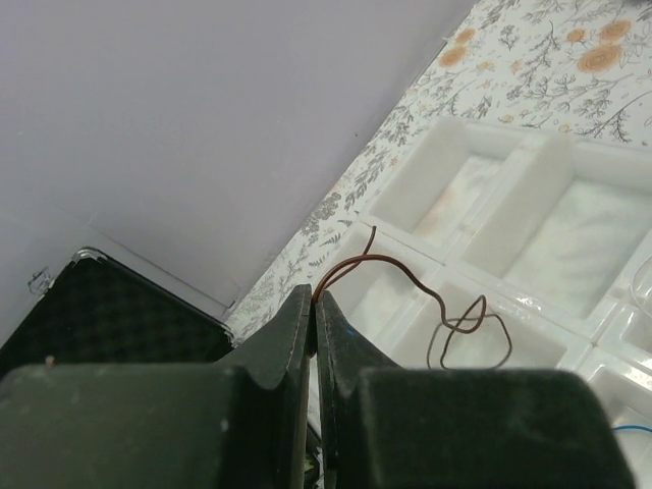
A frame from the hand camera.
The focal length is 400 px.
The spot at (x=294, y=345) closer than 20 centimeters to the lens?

Yes

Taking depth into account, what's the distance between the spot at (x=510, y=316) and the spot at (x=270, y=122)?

Looks like 38.8 centimeters.

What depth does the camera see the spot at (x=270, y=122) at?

Roughly 53.4 centimeters.

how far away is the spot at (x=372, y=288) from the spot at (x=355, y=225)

Looks like 8.4 centimeters.

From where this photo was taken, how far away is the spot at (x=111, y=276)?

I'd estimate 43.7 centimeters.

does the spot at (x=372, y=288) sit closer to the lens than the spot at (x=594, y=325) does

No

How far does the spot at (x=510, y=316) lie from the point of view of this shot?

I'd say 28.4 centimeters.

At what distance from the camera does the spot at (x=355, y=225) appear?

The spot at (x=355, y=225) sits about 42.0 centimeters away.

